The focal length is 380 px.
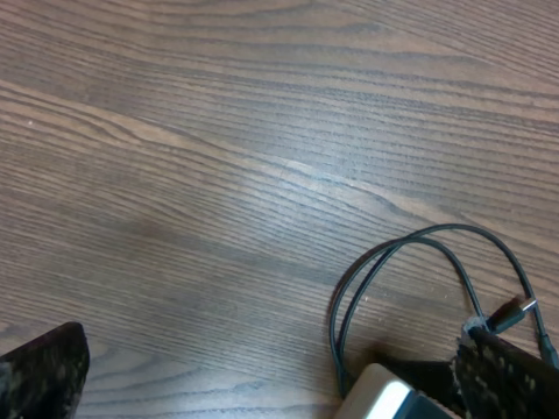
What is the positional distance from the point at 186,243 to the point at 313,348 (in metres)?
0.124

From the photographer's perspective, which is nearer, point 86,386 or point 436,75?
point 86,386

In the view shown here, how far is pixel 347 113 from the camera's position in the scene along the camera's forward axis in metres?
0.286

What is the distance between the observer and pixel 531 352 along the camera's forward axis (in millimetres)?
309

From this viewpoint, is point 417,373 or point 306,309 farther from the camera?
point 306,309

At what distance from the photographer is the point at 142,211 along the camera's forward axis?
26.9cm

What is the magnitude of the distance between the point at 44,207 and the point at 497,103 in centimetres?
35.1

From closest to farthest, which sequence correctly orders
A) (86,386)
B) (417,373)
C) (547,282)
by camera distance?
(417,373) → (86,386) → (547,282)

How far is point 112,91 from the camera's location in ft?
0.871

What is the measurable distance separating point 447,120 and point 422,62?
0.049 meters

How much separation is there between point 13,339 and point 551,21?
0.477 meters

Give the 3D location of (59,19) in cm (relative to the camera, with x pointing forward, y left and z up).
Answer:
(26.0, 15.3, 13.3)

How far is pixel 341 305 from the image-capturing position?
0.947 feet

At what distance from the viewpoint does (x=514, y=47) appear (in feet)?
0.993

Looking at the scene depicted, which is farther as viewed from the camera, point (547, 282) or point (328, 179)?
point (547, 282)

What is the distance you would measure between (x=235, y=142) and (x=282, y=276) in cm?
10.5

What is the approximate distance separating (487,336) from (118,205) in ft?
0.805

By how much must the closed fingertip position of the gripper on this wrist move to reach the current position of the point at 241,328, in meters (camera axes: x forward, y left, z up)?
(0.184, 0.026, -0.054)

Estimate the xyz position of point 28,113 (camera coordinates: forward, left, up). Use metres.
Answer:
(0.259, 0.174, 0.067)

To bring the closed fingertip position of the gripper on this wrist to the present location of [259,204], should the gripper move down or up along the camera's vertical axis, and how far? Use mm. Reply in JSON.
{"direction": "up", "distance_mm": 38}

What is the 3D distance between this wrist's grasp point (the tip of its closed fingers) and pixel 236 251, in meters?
0.185

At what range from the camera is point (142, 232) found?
26.9 cm

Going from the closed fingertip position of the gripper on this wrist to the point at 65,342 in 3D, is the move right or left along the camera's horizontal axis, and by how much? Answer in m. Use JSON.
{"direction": "left", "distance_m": 0.047}

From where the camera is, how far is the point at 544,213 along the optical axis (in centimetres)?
30.8

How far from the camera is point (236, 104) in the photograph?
0.276m

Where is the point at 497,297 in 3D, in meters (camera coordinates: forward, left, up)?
(0.304, -0.176, -0.071)

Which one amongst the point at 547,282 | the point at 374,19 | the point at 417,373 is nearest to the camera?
the point at 417,373
